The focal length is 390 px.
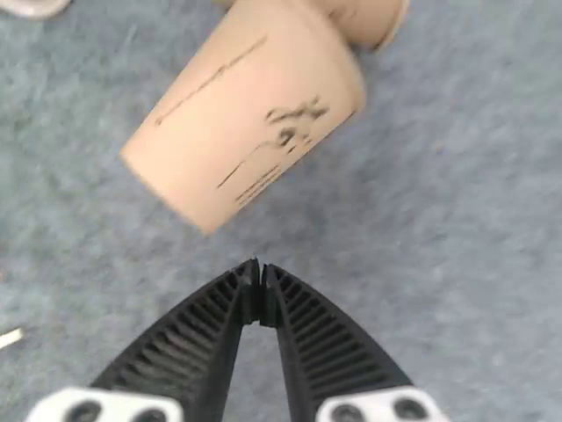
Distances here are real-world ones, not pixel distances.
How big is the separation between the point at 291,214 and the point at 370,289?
6.0 cm

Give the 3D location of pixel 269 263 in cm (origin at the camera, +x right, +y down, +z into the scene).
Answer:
(-1.1, 2.7, 20.6)

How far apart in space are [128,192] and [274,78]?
96 millimetres

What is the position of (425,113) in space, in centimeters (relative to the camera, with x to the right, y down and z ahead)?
(8.0, -5.7, 23.3)

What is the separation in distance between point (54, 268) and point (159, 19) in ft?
0.43

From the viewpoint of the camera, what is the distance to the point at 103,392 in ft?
0.24

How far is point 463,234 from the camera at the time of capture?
9.23 inches

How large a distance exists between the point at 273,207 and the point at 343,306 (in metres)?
0.07

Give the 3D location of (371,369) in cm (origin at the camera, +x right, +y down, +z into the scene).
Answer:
(1.7, 3.4, 8.6)

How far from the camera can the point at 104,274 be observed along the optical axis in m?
0.19

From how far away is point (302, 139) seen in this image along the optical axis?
0.529 ft

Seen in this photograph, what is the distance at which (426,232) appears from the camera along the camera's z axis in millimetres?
229

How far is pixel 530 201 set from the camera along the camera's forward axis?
247 mm

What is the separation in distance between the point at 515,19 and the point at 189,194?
23.9 centimetres

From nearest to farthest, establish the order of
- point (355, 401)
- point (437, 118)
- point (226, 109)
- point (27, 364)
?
point (355, 401) < point (226, 109) < point (27, 364) < point (437, 118)

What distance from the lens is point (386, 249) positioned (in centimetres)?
22.2

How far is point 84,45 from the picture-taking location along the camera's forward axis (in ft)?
0.64

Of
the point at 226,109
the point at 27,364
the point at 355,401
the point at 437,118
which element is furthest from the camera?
the point at 437,118

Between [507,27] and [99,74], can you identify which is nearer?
[99,74]

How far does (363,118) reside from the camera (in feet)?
0.73

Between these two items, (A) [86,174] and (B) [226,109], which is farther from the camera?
(A) [86,174]

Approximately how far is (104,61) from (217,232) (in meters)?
0.10
